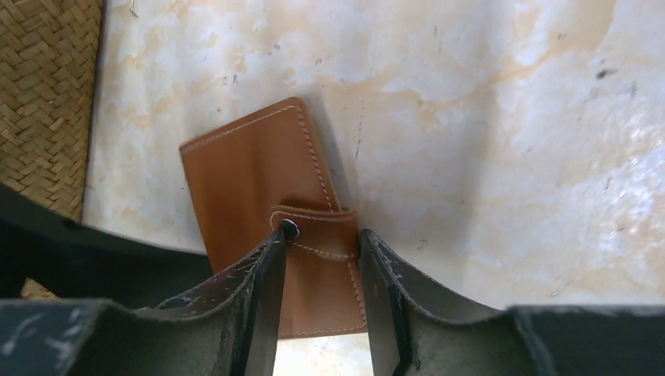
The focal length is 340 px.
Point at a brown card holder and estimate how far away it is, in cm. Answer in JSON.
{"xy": [255, 164], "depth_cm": 15.2}
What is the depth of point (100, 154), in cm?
23.2
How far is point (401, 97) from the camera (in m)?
0.131
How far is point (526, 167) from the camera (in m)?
0.117
